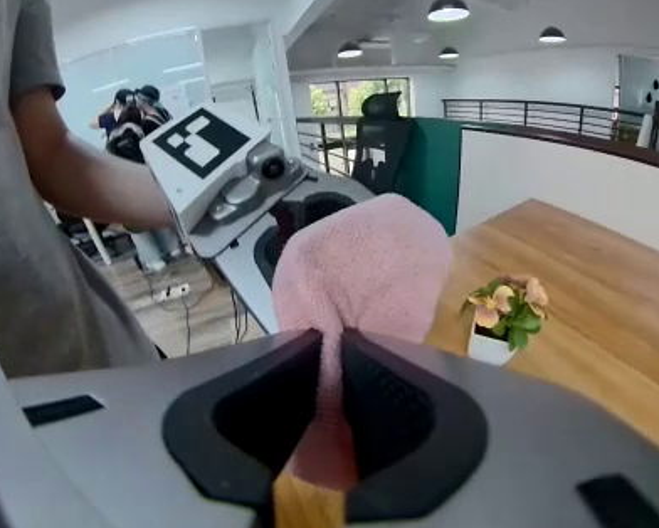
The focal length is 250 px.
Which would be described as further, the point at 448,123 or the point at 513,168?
the point at 448,123

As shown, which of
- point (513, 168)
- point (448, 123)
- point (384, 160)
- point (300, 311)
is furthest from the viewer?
point (384, 160)

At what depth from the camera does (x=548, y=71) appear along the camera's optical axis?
3140mm

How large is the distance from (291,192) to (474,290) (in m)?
0.453

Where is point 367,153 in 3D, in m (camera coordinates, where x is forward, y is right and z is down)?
(1.544, 0.250, -0.718)

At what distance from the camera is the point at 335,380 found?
4.57 inches

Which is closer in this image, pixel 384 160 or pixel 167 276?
pixel 384 160

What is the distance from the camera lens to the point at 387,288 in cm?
13.3

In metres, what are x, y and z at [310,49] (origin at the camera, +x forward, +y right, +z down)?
(3.936, -0.432, -4.248)

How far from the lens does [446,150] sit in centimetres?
106.5

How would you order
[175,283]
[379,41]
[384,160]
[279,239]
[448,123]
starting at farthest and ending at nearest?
[379,41], [175,283], [384,160], [448,123], [279,239]

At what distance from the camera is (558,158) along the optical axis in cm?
59.9

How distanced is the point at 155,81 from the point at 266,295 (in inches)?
143.23

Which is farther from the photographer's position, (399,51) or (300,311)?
(399,51)

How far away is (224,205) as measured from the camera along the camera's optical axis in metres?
0.163

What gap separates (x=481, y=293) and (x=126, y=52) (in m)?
3.875

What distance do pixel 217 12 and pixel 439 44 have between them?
5.286 m

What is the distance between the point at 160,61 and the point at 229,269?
3.630 meters

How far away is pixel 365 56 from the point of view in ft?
14.139

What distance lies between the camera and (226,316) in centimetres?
164.1

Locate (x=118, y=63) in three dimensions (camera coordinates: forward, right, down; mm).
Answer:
(1886, -2576, -2199)

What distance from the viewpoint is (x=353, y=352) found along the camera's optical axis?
4.24 inches

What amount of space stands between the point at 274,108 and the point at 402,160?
2768mm
